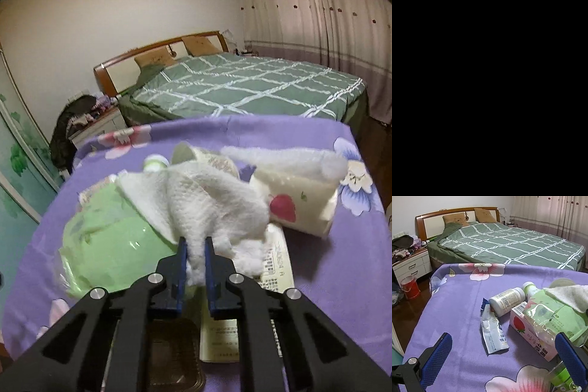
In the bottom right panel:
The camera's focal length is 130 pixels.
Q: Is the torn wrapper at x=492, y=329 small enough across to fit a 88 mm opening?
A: yes
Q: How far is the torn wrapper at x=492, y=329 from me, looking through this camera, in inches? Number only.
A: 9.9
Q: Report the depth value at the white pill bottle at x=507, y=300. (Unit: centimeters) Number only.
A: 27.8
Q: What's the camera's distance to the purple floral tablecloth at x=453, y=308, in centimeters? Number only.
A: 30.7
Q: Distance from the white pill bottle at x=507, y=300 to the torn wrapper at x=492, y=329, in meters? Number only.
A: 0.070
